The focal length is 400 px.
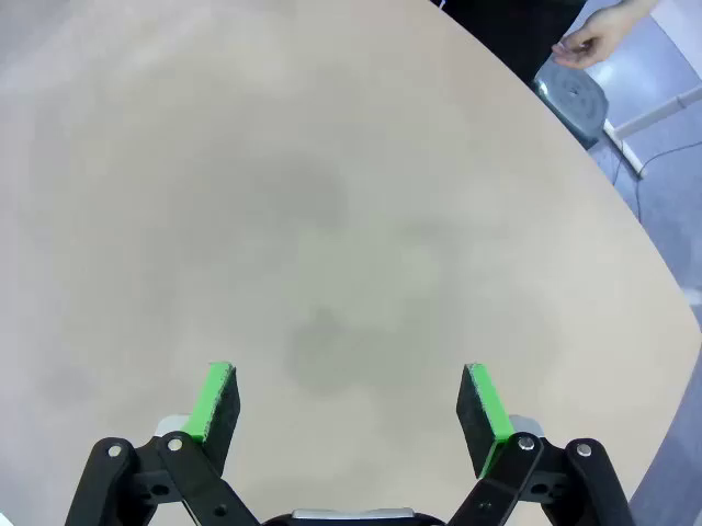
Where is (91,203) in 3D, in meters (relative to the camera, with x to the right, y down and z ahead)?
(-0.182, -0.047, 0.233)

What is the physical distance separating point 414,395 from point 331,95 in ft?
0.744

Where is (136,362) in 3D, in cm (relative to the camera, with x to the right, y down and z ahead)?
(-14.2, 6.0, 22.9)

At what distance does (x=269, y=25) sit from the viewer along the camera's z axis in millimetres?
275

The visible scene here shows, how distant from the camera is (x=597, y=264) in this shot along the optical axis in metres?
0.317

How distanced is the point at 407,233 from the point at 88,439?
0.272m

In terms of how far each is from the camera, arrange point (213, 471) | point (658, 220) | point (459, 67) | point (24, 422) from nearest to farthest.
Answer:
point (213, 471), point (24, 422), point (459, 67), point (658, 220)

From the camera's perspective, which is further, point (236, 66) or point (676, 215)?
point (676, 215)

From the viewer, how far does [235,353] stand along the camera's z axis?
245 mm

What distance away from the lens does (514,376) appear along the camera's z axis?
28.6cm

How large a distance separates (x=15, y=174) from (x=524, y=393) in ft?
1.435

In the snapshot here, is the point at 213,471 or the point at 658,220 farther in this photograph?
the point at 658,220

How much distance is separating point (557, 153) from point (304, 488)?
1.139ft

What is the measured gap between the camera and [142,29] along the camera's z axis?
9.93 inches

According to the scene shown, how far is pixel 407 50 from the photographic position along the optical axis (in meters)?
0.298

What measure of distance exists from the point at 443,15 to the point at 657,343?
39.7 cm

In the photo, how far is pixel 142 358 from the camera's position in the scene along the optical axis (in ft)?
0.756

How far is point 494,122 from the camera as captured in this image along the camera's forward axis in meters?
0.307

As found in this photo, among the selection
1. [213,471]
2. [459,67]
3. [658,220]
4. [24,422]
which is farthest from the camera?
[658,220]

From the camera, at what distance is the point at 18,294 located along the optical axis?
0.698 ft

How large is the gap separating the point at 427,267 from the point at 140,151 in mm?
221

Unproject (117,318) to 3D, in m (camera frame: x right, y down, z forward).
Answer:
(-0.155, 0.031, 0.230)

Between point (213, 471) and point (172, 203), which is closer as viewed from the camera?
point (213, 471)
